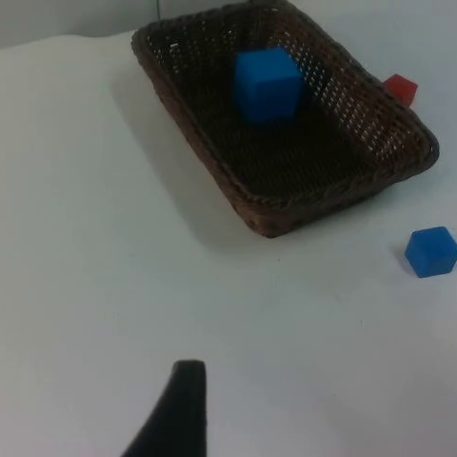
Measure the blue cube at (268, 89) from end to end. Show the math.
Physical size ≈ 7.1 cm
Edges: (264, 50), (272, 122)
Size in pixels = √((272 − 264)² + (122 − 50)²) = 72 px
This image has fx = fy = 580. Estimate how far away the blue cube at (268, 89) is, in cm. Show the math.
Distance = focal length × physical size ÷ size in pixels = 580 × 7.1 ÷ 72 = 57.2 cm
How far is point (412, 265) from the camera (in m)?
0.49
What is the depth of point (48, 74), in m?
0.68
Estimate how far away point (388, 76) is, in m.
0.68
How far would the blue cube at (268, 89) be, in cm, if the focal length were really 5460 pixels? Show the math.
Distance = focal length × physical size ÷ size in pixels = 5460 × 7.1 ÷ 72 = 538.4 cm
